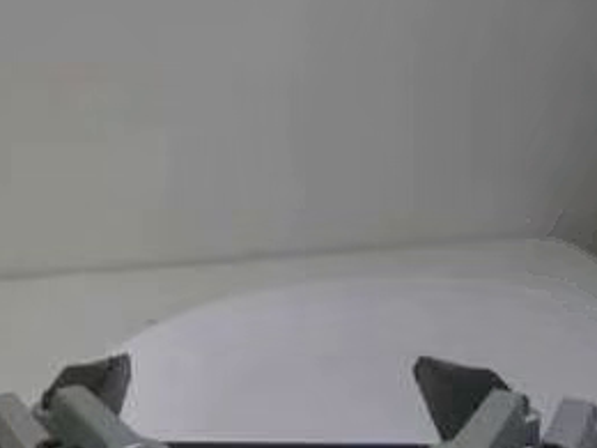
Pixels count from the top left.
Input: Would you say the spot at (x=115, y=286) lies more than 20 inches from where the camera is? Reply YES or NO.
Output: YES.
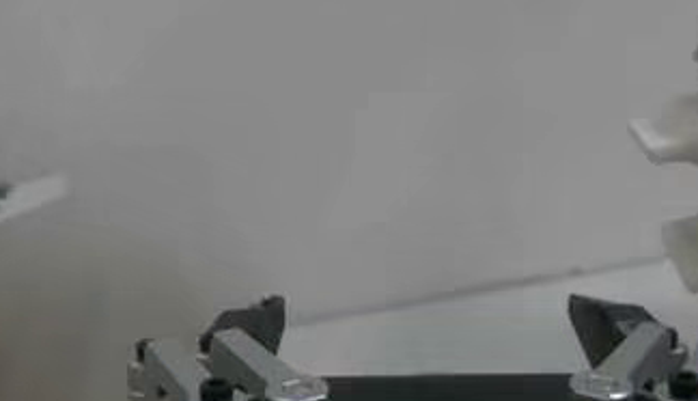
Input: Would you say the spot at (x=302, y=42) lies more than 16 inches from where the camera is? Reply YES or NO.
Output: YES.
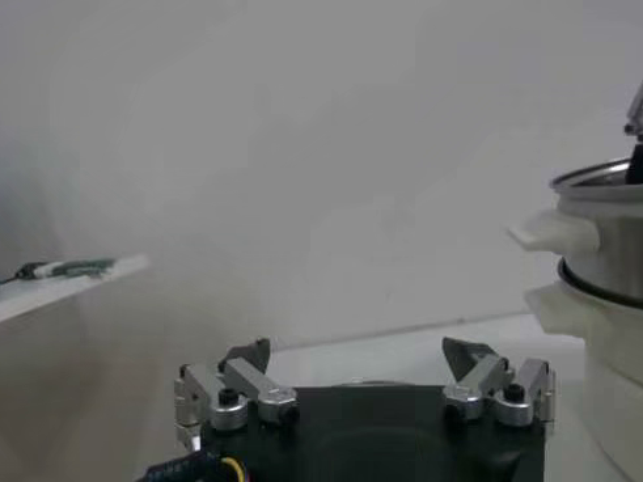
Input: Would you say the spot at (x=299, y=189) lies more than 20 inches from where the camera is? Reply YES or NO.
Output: YES.
